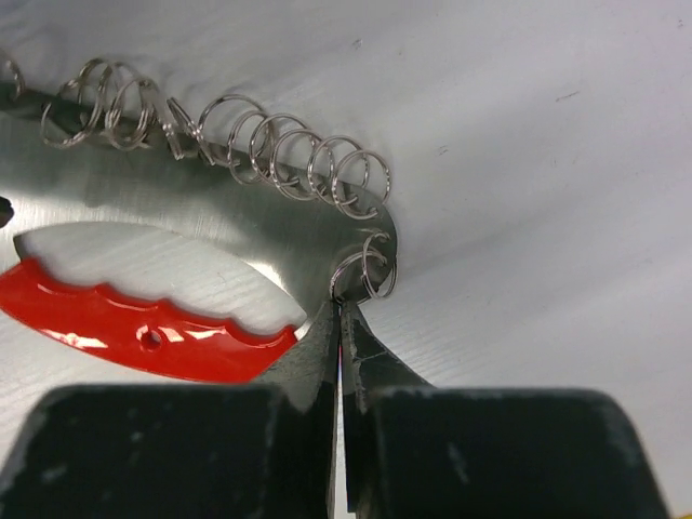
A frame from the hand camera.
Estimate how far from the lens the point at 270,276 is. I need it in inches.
Approx. 5.9 in
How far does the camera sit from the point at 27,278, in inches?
Approx. 5.7 in
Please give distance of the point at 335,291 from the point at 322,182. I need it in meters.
Approx. 0.039 m
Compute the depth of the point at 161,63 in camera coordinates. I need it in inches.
Approx. 5.1 in
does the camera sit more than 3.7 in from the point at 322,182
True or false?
True
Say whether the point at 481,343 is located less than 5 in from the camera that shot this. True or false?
False
